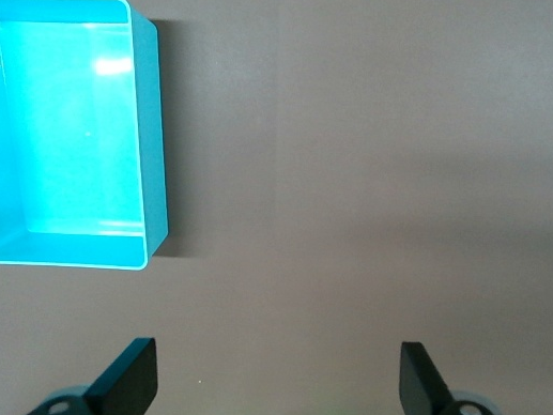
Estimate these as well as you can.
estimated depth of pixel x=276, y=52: 55.8 centimetres.
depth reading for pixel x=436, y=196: 57.6 centimetres.
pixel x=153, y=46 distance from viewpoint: 55.6 centimetres.
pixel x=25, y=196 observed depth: 64.6 centimetres.
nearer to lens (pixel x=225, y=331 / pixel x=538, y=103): Pixel x=538, y=103.
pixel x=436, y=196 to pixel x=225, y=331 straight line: 38.3 centimetres.
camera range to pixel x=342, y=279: 61.9 centimetres.
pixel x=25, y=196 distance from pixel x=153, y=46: 30.5 centimetres.
